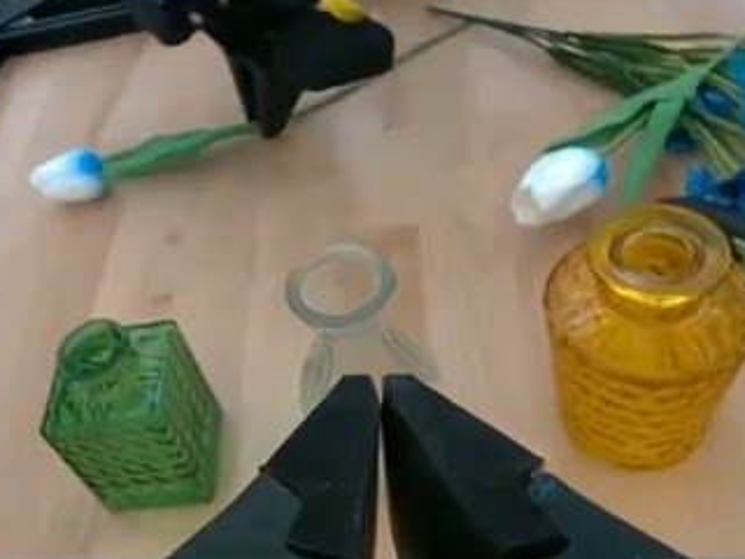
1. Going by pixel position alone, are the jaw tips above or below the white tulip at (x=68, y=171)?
Below.
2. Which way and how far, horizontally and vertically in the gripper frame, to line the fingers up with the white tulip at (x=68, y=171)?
Left: 16.5 centimetres / down: 3.6 centimetres.
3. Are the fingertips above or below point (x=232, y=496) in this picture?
Above.
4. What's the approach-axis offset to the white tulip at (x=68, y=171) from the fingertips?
Approximately 37.2 centimetres.
